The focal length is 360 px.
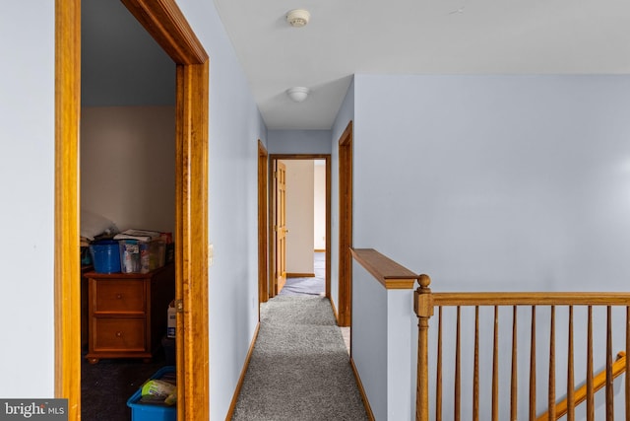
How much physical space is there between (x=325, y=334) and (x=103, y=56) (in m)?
3.05

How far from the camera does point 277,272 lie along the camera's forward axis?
204 inches

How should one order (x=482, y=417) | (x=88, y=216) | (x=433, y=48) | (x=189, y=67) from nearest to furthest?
(x=189, y=67)
(x=433, y=48)
(x=482, y=417)
(x=88, y=216)

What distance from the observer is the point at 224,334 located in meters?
2.13

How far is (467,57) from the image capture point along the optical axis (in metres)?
2.55

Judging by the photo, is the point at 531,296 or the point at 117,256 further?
the point at 117,256

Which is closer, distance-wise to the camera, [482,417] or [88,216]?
[482,417]

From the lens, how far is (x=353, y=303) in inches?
119

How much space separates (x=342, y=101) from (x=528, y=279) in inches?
91.1

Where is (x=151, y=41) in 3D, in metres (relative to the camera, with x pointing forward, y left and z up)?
(2.24, 1.03, 1.05)

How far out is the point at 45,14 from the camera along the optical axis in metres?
0.67

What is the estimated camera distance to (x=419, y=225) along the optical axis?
2.89 metres

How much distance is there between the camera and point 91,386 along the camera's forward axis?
254 centimetres

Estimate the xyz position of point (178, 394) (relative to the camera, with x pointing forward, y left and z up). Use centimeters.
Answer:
(161, 61, -83)

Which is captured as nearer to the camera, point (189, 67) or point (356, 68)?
point (189, 67)

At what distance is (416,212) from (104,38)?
2.47 metres

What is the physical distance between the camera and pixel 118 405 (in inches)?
92.1

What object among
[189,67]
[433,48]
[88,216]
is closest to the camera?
[189,67]

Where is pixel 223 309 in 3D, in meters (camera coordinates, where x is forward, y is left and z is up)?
(2.11, 0.54, -0.58)

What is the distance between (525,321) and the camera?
2836 mm

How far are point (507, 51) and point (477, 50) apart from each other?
214 millimetres

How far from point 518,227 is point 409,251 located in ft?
2.99

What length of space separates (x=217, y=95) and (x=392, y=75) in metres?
1.57
